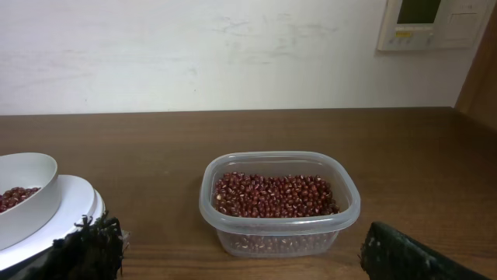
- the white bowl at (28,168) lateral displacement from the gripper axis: 26.5 centimetres left
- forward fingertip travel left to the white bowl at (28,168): 18.6 centimetres
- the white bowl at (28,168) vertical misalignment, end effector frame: 8.6 centimetres down
